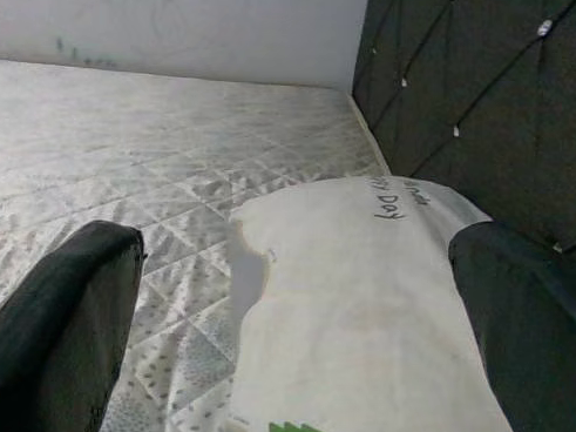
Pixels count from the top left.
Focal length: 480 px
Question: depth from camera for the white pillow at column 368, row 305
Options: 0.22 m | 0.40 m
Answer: 0.40 m

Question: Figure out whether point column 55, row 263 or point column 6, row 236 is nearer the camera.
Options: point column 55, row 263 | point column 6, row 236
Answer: point column 55, row 263

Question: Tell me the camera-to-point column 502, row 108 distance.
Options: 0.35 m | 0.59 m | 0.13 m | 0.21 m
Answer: 0.59 m

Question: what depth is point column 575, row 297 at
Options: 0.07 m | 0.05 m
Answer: 0.07 m

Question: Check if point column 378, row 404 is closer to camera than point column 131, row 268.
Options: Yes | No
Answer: No

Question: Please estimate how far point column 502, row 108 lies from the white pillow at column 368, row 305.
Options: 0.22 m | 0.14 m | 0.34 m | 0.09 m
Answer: 0.34 m

